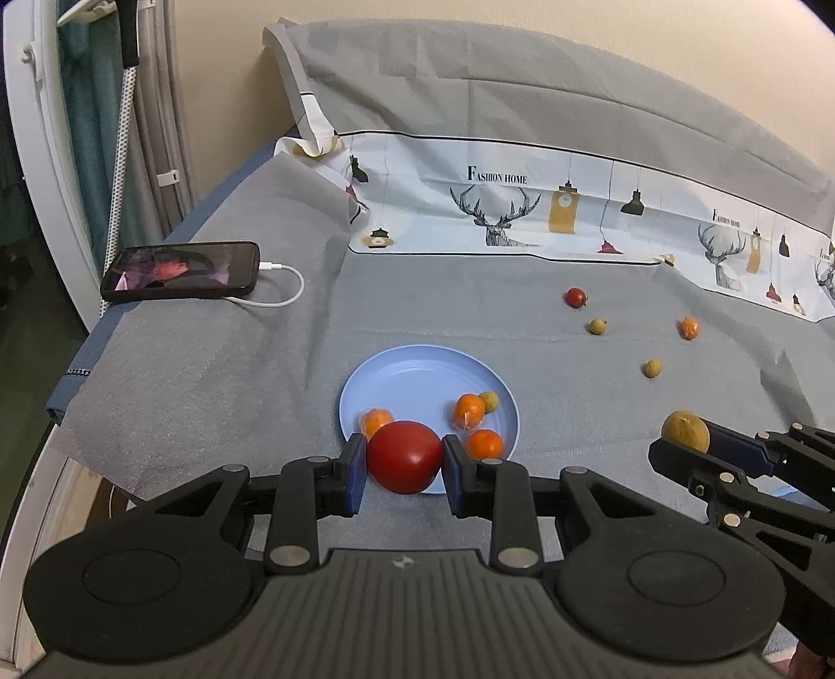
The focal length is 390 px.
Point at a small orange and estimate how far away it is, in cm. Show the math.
Location: (468, 413)
Edge pixels: (461, 429), (476, 395)
Span in pixels = √((476 − 461)² + (429 − 395)²) = 37 px
True span ≈ 3.9 cm
Distance from the camera = focal length × true span / span in pixels = 390 × 3.9 / 37 = 41.1 cm
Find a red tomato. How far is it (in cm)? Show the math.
Location: (404, 453)
Edge pixels: (385, 487), (422, 424)
Span in pixels = √((422 − 385)² + (487 − 424)²) = 73 px
True span ≈ 2.7 cm
Distance from the camera = focal length × true span / span in pixels = 390 × 2.7 / 73 = 14.4 cm
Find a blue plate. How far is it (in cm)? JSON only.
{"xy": [418, 383], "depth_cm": 45.5}
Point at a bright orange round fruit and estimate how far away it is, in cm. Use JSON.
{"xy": [691, 328], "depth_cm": 55.5}
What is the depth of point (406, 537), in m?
0.33
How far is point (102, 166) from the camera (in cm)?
58.3
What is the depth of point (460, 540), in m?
0.34
